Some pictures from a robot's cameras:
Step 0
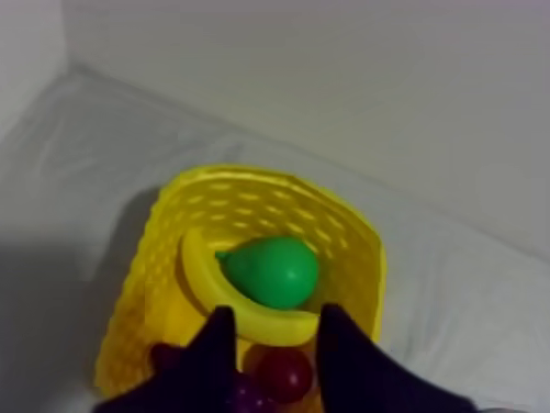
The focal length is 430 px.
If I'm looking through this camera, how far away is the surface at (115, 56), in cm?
50.3 cm

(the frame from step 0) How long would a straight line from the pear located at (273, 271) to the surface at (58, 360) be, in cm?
22.7 cm

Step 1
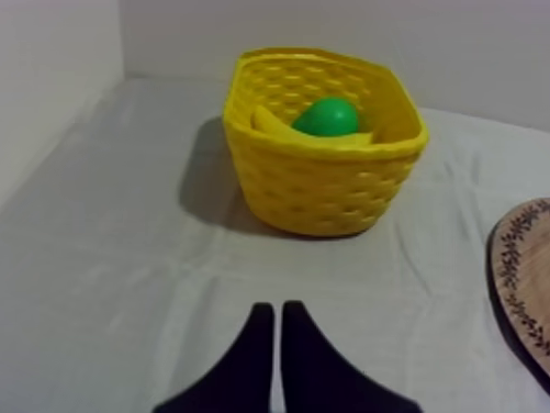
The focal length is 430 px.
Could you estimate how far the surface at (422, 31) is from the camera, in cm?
61.1 cm

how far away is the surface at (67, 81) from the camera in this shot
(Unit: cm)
54.9 cm

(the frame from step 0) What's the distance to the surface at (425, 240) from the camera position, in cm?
52.6 cm

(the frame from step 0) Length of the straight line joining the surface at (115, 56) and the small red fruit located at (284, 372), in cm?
43.2 cm

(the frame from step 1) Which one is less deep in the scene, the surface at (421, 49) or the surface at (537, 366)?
The surface at (537, 366)

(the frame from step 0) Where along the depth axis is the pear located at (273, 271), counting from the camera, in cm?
38.7 cm

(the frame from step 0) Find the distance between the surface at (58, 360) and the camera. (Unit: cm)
34.9 cm

